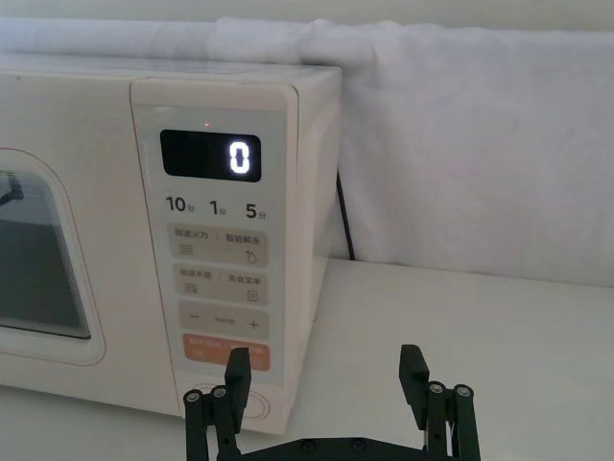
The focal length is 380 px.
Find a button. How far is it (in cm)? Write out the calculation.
Location: (242, 322)
Endpoints: (180, 313), (268, 326)
Span in the image = sqrt((268 - 180)^2 + (326 - 313)^2) = 89 px
Real span ≈ 5.7 cm
Depth = focal length * real span / span in the image = 380 * 5.7 / 89 = 24.3 cm
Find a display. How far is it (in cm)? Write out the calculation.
Location: (193, 154)
Endpoints: (162, 152), (260, 159)
Span in the image = sqrt((260 - 162)^2 + (159 - 152)^2) = 98 px
Real span ≈ 5.1 cm
Depth = focal length * real span / span in the image = 380 * 5.1 / 98 = 19.8 cm
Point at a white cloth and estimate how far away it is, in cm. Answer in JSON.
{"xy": [476, 167], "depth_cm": 44.8}
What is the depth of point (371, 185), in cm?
48.3
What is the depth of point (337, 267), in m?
0.511
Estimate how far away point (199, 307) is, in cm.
23.3
